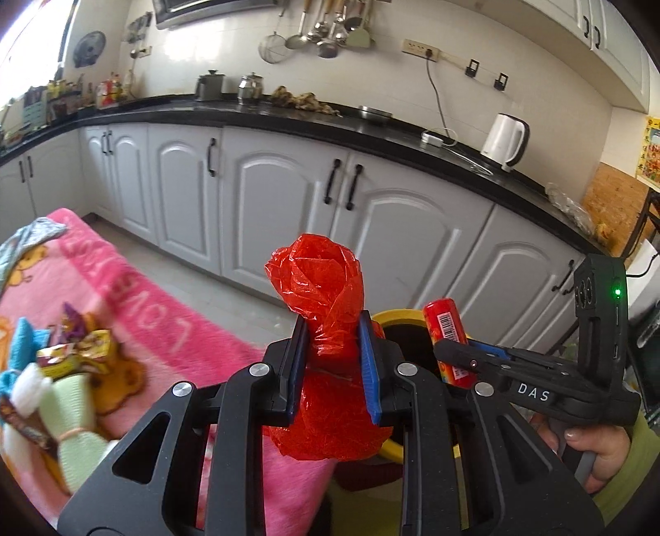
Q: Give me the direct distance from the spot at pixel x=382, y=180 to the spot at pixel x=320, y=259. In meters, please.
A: 0.542m or so.
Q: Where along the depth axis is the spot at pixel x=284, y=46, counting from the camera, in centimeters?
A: Maybe 85.9cm.
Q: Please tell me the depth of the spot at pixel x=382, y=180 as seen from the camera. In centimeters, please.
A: About 60.5cm.
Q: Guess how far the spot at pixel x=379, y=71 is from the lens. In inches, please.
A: Around 33.9in.
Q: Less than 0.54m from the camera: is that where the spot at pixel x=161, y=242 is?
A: no
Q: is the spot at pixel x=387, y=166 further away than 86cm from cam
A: no
